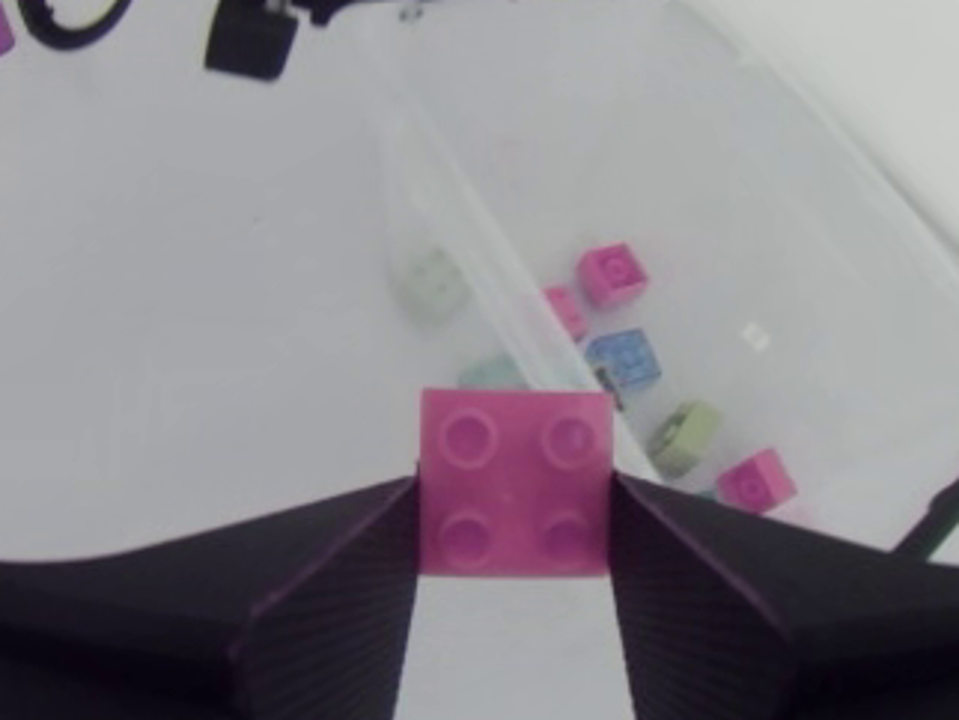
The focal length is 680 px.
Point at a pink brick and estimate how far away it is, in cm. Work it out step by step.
Pixel: (513, 447)
Edge pixels: (515, 394), (515, 575)
Size in pixels = 575 - 394 = 181 px
True size ≈ 2.8 cm
Distance from the camera = focal length · true size / size in pixels = 680 · 2.8 / 181 = 10.5 cm
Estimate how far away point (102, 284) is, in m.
0.352
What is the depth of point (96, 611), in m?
0.042
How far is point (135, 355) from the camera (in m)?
0.336
